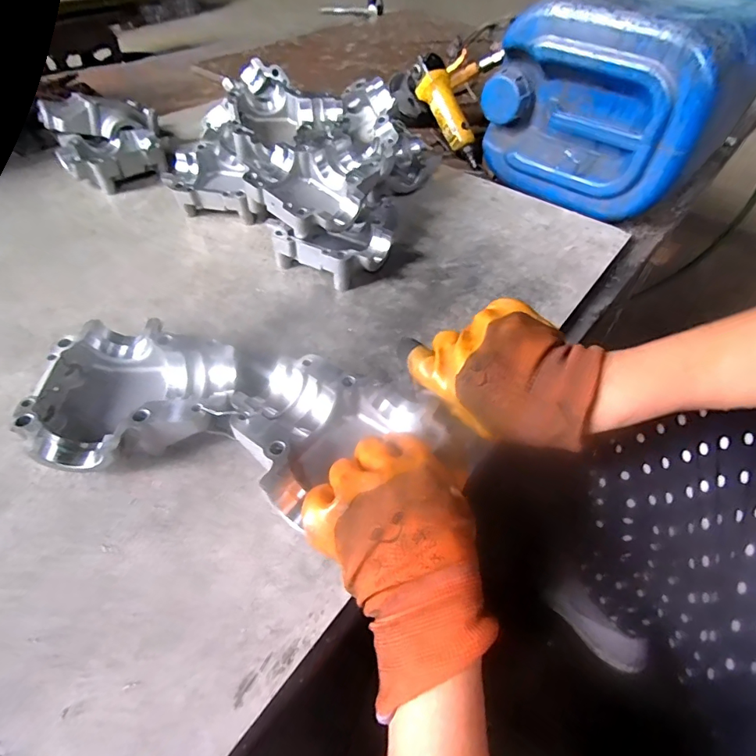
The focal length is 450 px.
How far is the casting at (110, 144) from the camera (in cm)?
66.2
